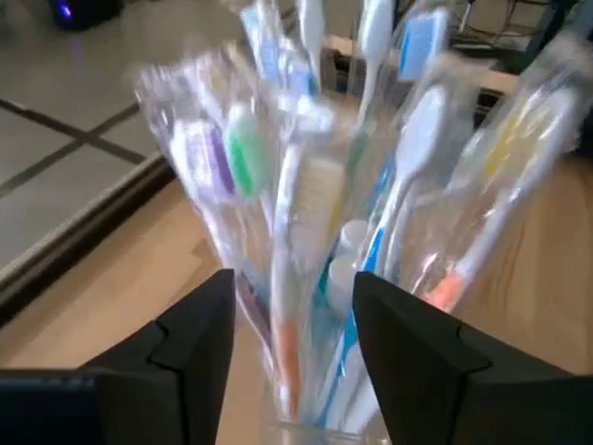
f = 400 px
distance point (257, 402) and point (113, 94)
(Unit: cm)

237.2 cm.

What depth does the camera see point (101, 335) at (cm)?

26.4 cm.

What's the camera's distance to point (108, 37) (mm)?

2783 mm.

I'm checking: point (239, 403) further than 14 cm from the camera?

Yep.

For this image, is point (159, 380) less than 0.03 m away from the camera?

Nope.

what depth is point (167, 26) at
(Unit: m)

2.969 m.

